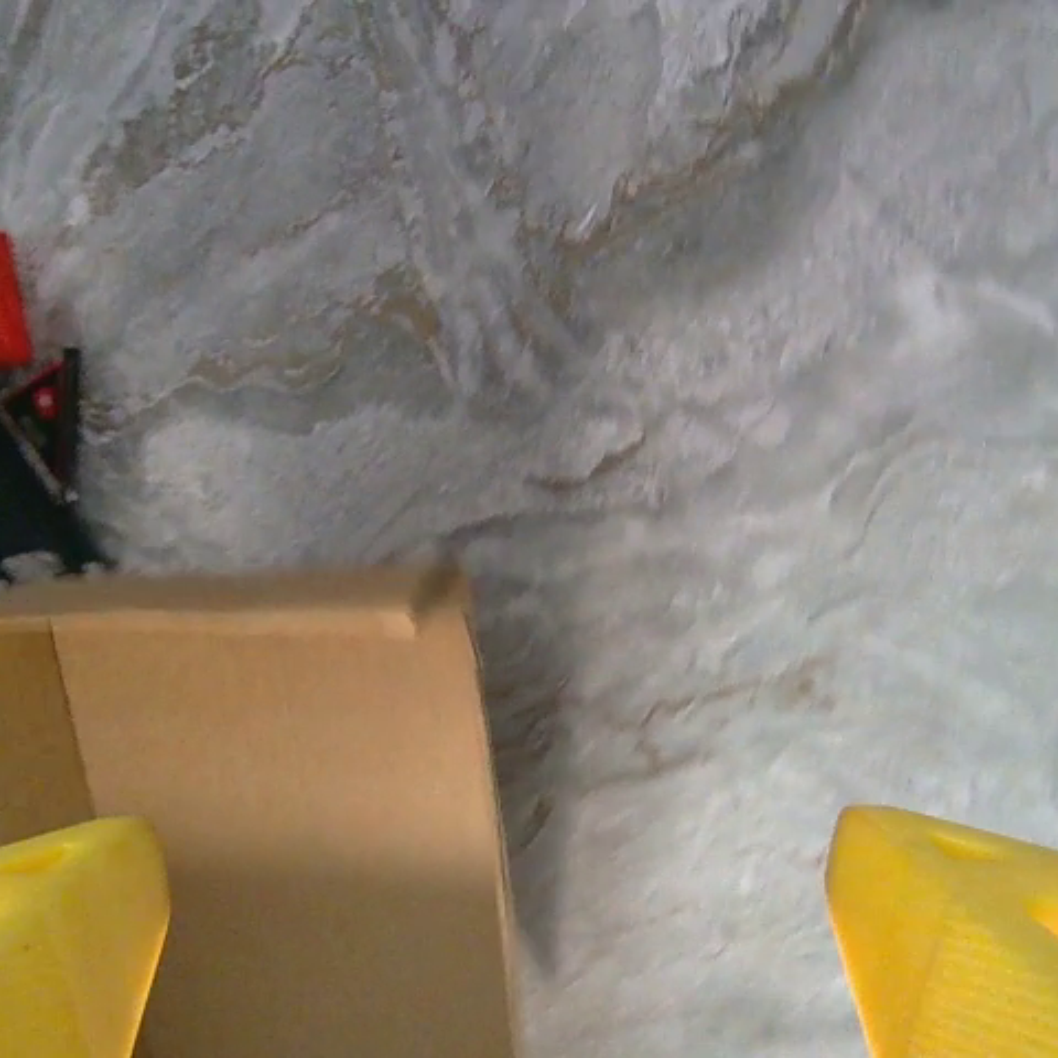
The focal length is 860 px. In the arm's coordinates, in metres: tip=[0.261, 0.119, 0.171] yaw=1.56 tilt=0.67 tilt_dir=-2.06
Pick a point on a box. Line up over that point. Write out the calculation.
Box: pixel (292, 717)
Spot straight below the gripper: (847, 587)
Offset right in the image ≈ -0.137 m
Offset up in the image ≈ -0.040 m
Image right, in the arm's axes = (cos(yaw), sin(yaw)) = (cos(1.56), sin(1.56)) = (0.011, 1.000)
Image up, in the arm's axes = (-sin(yaw), cos(yaw)) = (-1.000, 0.011)
Move = offset right · image right + offset up · image up = -0.137 · (0.011, 1.000) + (-0.040) · (-1.000, 0.011) = (0.038, -0.137) m
Goal = tip + move = (0.261, 0.119) + (0.038, -0.137) = (0.299, -0.018) m
Distance to move = √(0.038² + (-0.137)²) = 0.142 m
Already lined up (within 0.02 m)? 0.142 ≥ 0.02, so no
